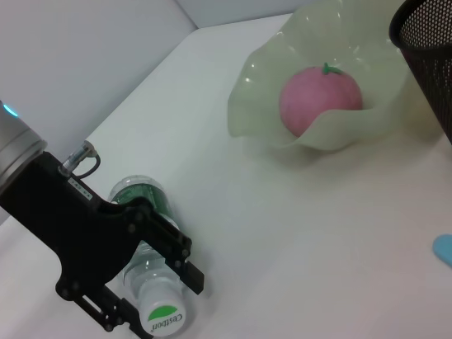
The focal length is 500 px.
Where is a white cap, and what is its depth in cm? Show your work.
Pixel: (163, 312)
Edges: (139, 309), (184, 307)
Span in the image = √((184 − 139)² + (309 − 307)²) = 45 px
Real span ≈ 3.1 cm
Distance from the camera = focal length × real span / span in the image = 500 × 3.1 / 45 = 34.4 cm
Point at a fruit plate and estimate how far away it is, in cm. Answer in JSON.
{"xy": [341, 30], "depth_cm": 49.0}
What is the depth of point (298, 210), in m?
0.385
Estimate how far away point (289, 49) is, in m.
0.502
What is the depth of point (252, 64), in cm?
49.7
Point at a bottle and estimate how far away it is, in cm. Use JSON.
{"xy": [152, 283], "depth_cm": 35.8}
